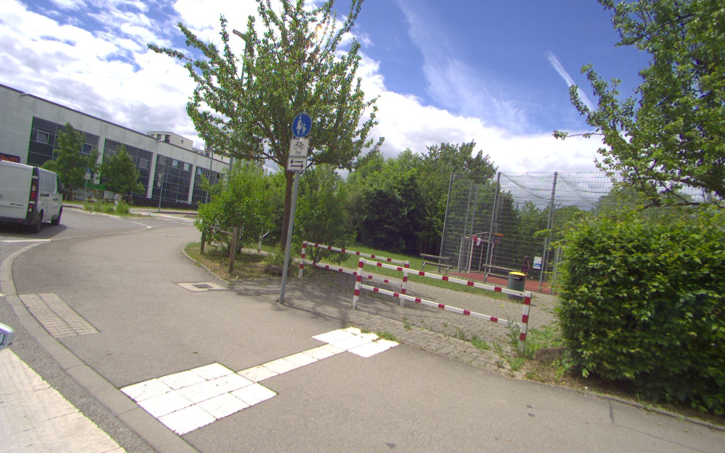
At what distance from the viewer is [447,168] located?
101 feet

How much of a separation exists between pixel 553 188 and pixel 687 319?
16.0 m

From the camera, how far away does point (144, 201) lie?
46.2 m

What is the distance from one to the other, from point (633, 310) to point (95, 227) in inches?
727

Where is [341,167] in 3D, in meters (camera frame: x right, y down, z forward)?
(-0.60, -1.76, 9.88)

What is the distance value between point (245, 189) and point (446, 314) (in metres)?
6.92

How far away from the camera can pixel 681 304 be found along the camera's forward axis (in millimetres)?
3771

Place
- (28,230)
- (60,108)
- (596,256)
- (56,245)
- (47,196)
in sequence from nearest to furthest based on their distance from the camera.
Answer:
1. (596,256)
2. (56,245)
3. (28,230)
4. (47,196)
5. (60,108)

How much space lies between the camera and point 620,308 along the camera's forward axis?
4.12 m

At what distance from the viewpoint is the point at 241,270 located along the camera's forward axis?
902cm

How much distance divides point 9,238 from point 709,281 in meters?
13.9

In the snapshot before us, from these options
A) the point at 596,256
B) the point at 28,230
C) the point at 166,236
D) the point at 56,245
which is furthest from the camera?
the point at 166,236

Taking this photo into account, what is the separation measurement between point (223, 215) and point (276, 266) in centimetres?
221

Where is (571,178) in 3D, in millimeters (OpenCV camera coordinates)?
(8960, -2425, 16087)

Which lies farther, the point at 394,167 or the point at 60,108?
the point at 60,108

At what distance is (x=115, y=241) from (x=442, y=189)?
2416 cm

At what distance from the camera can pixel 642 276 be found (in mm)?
4122

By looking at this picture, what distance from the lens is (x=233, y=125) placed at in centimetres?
838

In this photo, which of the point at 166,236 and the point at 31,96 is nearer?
the point at 166,236

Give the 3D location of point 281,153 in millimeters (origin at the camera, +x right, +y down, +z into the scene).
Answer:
(-2156, -2097, 9715)

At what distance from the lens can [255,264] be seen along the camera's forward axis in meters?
9.78

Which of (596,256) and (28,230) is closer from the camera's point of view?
(596,256)

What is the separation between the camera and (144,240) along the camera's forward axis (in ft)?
40.5
